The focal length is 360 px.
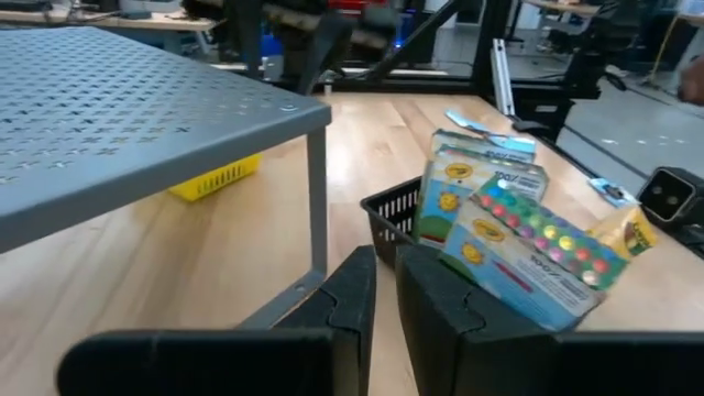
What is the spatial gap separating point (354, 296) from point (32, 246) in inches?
13.18

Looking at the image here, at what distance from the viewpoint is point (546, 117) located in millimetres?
763

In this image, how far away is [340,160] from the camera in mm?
446

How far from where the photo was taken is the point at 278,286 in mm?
267

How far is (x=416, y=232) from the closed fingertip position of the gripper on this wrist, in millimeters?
167

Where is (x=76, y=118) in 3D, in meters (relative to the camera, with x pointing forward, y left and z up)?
(0.162, 0.128, 0.038)

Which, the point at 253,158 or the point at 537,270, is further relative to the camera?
the point at 253,158

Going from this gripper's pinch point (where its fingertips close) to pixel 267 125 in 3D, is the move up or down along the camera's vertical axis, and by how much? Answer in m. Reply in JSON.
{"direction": "up", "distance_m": 0.055}

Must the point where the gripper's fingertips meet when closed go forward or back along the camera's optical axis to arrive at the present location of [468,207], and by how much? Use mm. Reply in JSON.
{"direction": "forward", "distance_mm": 74}

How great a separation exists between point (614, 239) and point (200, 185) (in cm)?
34.1

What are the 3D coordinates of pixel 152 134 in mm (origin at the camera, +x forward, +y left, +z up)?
(152, 87, 29)

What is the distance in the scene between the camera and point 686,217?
34.6 centimetres

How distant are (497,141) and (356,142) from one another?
258mm

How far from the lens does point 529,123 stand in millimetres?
585

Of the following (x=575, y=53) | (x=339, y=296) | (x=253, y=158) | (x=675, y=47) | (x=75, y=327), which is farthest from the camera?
(x=675, y=47)

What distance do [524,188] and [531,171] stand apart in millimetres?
13

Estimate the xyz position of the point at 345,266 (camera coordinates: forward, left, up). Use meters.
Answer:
(0.088, 0.002, -0.016)

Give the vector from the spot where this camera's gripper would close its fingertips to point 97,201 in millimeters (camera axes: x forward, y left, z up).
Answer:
(11, 98, 19)

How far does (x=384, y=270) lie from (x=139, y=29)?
2.024 meters

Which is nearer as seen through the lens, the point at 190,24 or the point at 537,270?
the point at 537,270

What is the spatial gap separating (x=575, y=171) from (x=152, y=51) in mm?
491

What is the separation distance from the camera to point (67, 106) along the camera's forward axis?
6.89 inches

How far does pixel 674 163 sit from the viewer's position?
2557mm

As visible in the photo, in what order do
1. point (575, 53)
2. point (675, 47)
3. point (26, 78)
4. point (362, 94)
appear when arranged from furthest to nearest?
point (675, 47) → point (575, 53) → point (362, 94) → point (26, 78)

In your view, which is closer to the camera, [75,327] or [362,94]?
[75,327]

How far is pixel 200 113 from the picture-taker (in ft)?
0.576

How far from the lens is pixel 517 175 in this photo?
230mm
